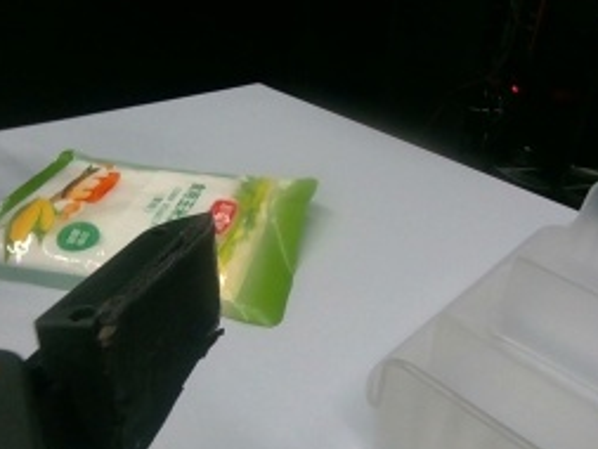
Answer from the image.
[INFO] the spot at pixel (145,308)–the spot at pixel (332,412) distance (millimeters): 218
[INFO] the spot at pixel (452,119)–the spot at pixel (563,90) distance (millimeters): 566
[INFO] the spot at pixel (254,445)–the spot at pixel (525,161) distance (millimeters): 2152
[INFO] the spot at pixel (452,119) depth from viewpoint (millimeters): 1771
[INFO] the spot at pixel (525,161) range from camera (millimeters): 2117
